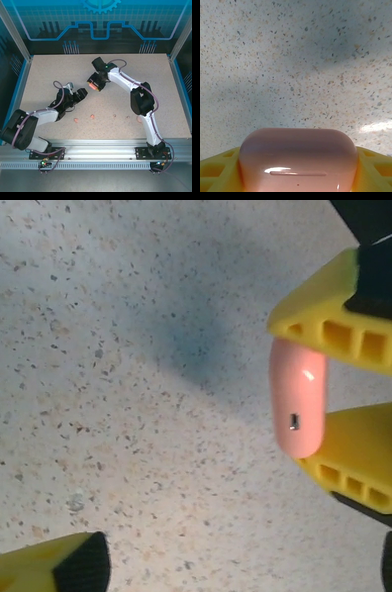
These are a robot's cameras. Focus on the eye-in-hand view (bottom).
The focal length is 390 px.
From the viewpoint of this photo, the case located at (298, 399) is 6 in away.
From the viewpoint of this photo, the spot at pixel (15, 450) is 6 in away.
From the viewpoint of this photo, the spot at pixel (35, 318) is 7 in away.
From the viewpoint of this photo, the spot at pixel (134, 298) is 9 in away.
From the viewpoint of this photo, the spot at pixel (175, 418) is 9 in away.
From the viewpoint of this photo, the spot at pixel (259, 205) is 14 in away.
